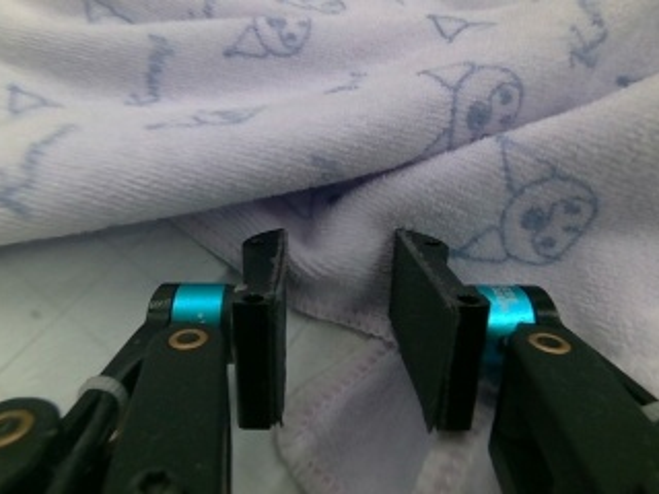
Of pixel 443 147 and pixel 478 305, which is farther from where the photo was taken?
pixel 443 147

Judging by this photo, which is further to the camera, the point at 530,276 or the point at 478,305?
the point at 530,276

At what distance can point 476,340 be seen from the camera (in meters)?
0.07

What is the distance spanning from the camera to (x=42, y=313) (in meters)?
0.10

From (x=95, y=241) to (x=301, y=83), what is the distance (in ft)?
0.22

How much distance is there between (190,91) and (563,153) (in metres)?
0.09

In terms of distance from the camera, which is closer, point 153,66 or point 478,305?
point 478,305

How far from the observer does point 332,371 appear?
104 mm

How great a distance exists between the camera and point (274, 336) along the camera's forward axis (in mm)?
70

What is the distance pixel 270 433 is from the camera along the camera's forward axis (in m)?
0.10

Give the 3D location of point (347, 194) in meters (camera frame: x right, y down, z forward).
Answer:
(0.004, -0.012, 0.100)

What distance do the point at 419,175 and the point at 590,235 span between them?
38 millimetres

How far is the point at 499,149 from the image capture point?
0.312 ft

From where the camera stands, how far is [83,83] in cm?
12.0

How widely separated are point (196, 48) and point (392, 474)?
0.375ft

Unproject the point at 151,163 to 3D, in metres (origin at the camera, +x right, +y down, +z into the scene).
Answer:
(-0.035, -0.016, 0.085)

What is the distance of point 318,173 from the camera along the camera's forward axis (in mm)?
93
